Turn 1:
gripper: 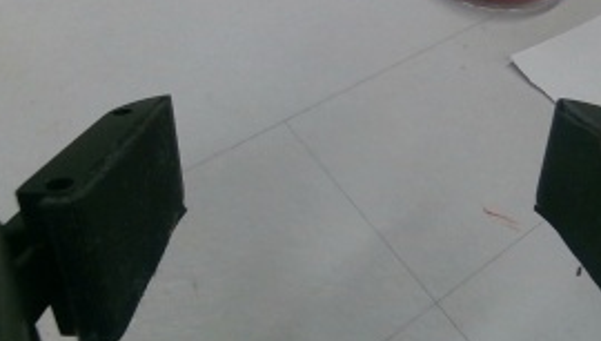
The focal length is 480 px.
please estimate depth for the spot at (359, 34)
22.8 centimeters
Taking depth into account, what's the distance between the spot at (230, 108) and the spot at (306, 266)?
7.7 centimeters
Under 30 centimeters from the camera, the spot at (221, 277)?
yes
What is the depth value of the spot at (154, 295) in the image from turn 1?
15.7 centimeters
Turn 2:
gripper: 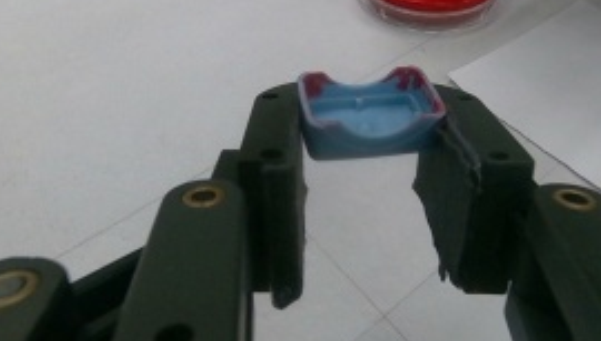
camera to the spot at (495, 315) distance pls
15.5 centimeters
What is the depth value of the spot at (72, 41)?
26.5 centimeters
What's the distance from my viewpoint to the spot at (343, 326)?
15.7 centimeters
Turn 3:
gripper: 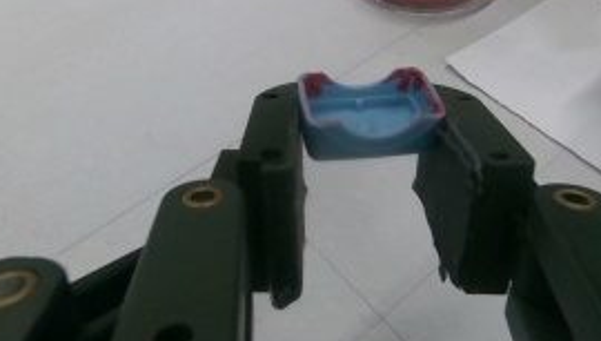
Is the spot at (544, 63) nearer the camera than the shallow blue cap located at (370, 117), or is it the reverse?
the shallow blue cap located at (370, 117)
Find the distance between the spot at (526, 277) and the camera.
7.6 centimeters
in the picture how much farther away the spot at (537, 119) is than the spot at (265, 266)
11.0 centimeters
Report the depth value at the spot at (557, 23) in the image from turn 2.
24.8 centimeters
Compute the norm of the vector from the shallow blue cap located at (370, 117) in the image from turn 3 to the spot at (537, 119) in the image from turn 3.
13.6 centimeters
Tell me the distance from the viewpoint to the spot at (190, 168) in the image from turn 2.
20.4 centimeters
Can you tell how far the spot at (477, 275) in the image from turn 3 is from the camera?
8.2 centimeters
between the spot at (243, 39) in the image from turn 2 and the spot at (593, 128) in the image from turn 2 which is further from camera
the spot at (243, 39) in the image from turn 2
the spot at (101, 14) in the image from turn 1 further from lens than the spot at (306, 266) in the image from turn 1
yes
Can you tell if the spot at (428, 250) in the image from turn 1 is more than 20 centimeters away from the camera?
no
